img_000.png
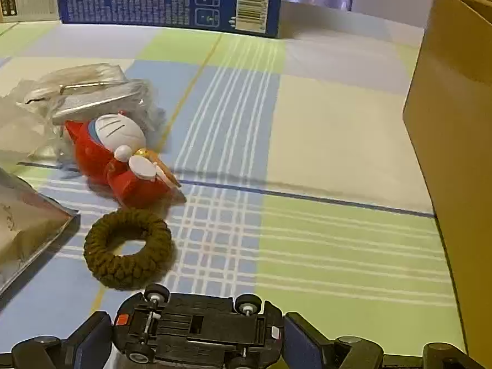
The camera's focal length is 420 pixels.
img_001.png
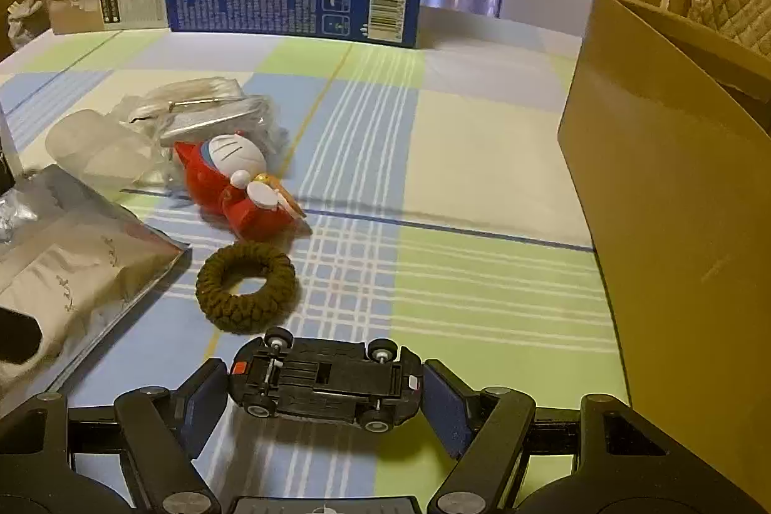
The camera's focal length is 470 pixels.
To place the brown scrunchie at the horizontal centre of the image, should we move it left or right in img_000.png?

right

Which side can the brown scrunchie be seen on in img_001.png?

left

